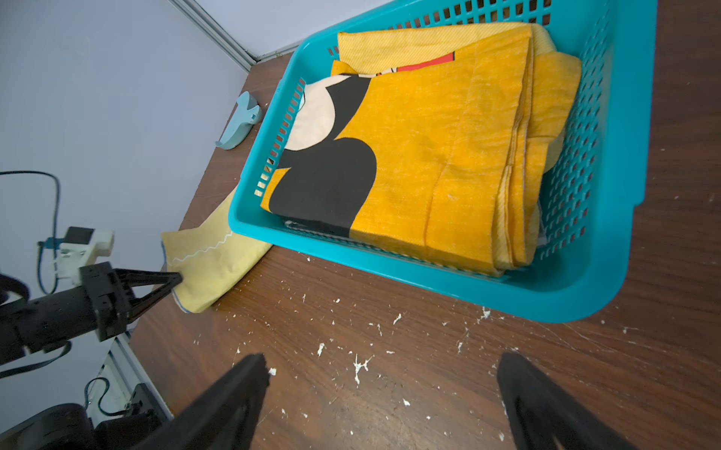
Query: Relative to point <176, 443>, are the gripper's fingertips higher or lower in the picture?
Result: higher
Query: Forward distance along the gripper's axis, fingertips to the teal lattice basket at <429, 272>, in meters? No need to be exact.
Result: 0.07 meters
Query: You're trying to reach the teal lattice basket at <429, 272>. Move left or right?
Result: right
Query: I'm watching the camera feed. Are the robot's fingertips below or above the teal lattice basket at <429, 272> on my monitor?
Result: below
